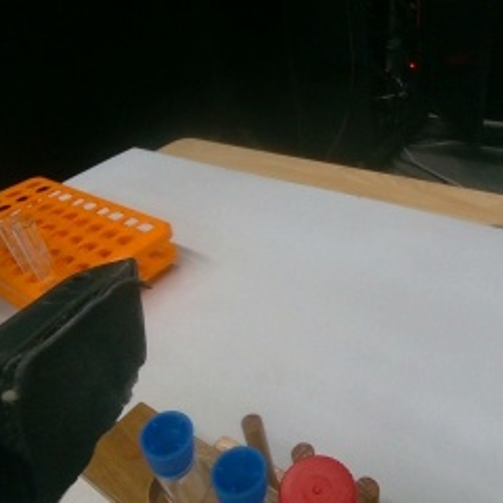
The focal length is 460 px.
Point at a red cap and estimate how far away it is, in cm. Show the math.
Pixel: (317, 483)
Endpoints: (283, 478), (353, 478)
Size in pixels = 353 − 283 = 70 px
True size ≈ 1.8 cm
Depth = focal length × true size / size in pixels = 460 × 1.8 / 70 = 11.8 cm
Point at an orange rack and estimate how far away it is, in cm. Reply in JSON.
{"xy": [97, 233], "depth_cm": 40.4}
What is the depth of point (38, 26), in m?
1.109
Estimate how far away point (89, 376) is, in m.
0.069
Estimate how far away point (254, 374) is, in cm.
31.7
